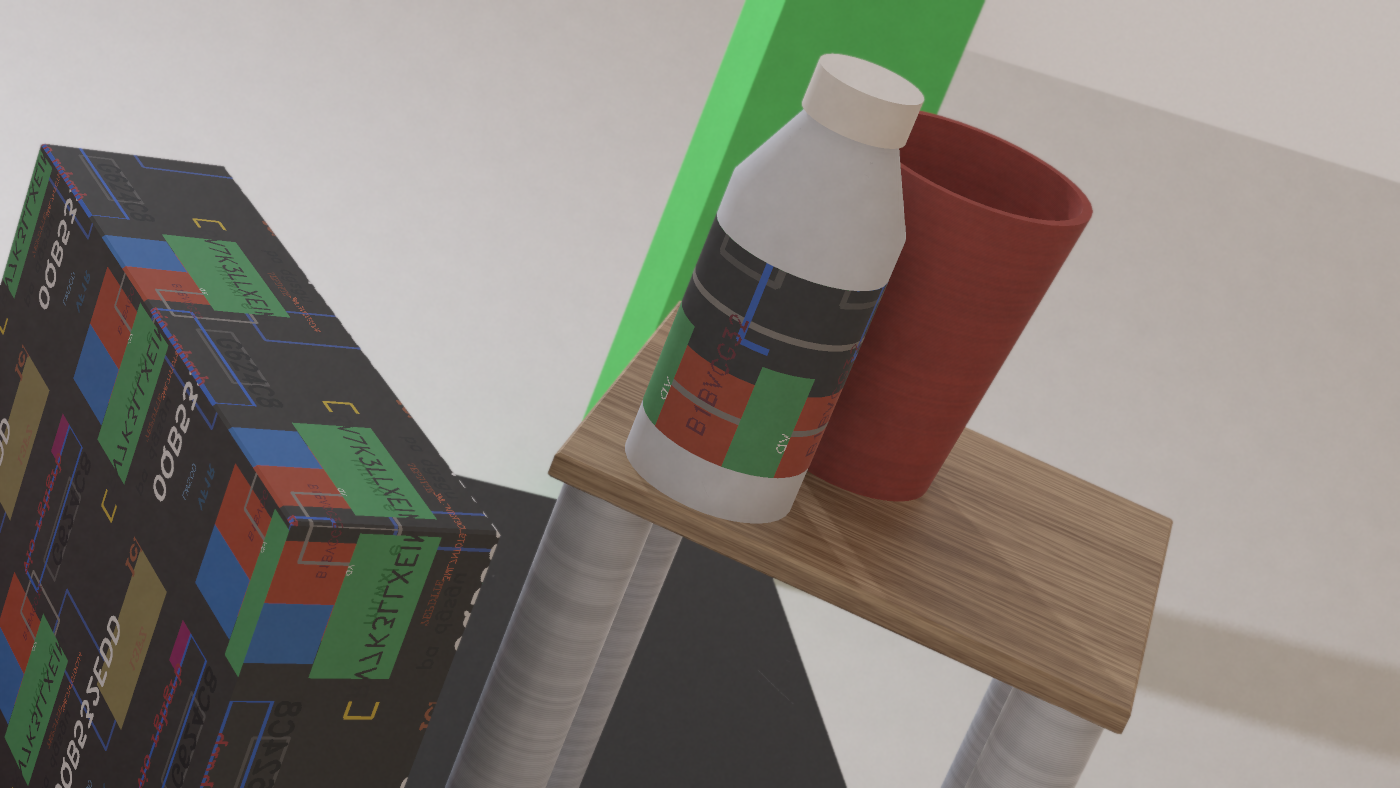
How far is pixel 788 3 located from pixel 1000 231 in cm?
229.3

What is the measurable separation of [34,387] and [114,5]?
3605 millimetres

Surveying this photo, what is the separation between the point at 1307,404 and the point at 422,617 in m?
4.069

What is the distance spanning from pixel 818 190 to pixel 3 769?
0.906 feet

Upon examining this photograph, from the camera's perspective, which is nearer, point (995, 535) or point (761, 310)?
point (761, 310)

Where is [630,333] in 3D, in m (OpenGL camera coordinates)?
(-0.080, 0.070, -3.298)

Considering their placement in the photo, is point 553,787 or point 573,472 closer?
point 573,472

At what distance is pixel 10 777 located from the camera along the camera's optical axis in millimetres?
783

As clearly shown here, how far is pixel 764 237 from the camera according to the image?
754mm

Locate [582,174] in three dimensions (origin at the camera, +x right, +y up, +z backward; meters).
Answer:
(-0.180, 0.336, -4.357)

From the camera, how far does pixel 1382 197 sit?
19.528 ft

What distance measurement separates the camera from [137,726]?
2.356 ft

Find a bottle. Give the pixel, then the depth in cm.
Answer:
(780, 300), 75.8 cm

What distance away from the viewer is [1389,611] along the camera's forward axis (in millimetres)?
3972

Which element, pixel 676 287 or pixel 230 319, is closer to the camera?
pixel 230 319

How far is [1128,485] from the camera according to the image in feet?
13.247

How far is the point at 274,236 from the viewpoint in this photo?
31.35 inches

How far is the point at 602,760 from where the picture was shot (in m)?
1.180
